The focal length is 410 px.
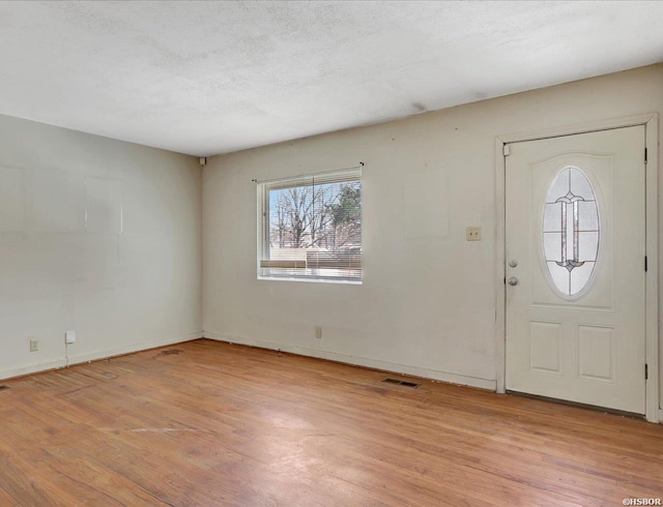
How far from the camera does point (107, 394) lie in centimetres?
347

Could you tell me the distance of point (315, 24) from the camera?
7.71 feet

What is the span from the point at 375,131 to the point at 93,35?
8.52 feet

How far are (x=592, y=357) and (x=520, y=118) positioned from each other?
198 cm

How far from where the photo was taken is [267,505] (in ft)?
6.35

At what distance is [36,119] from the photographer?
4066mm

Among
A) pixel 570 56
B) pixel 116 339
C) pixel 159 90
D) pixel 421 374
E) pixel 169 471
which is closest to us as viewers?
pixel 169 471

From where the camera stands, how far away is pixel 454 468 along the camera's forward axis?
7.41 ft

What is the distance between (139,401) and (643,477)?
11.1 feet

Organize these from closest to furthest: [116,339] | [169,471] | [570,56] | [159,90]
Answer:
[169,471] < [570,56] < [159,90] < [116,339]

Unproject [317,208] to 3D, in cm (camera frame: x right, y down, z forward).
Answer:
(-16, -52, 477)

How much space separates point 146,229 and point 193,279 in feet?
3.18

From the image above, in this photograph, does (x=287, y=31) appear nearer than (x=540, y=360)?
Yes

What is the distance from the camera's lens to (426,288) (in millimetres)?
3896

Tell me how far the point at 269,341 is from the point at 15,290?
2.67 m

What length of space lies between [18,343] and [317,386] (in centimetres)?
297

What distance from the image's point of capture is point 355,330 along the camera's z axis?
14.3 ft

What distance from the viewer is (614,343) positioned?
9.89ft

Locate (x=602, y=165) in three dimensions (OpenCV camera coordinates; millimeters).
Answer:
(2018, -660, 3061)

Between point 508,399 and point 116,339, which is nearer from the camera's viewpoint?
point 508,399

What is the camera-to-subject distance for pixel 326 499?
1.98 meters

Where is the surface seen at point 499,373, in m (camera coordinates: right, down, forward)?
(1.43, 1.02, 3.49)
